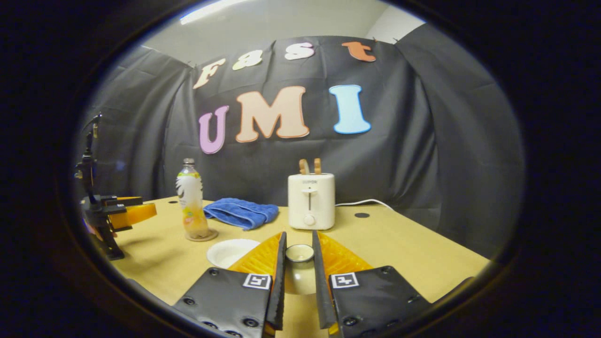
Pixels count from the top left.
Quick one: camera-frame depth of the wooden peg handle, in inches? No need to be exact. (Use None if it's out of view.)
None
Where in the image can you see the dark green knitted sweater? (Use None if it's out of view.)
None
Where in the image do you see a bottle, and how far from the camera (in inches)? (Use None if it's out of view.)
column 191, row 197, 11 inches
